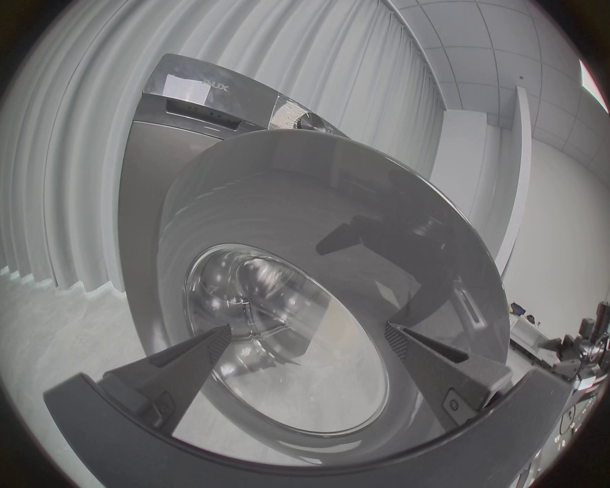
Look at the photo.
Now find how far the surface at (x=394, y=119) is from the surface at (x=319, y=92). Give it in m. 0.853 meters
Give me the range from the camera to the surface at (x=166, y=152). Give it in m. 0.182 meters
I want the depth gap: how far behind the surface at (x=319, y=92) is the surface at (x=402, y=131) (m)? 0.526 meters
I'm trying to figure out if the surface at (x=394, y=119) or the surface at (x=228, y=125) is closer to the camera. Which? The surface at (x=228, y=125)
How far off is the surface at (x=377, y=145) from whoever took this picture (m)? 1.134 meters
What depth does the camera see the surface at (x=184, y=151) at (m)? 0.197 meters
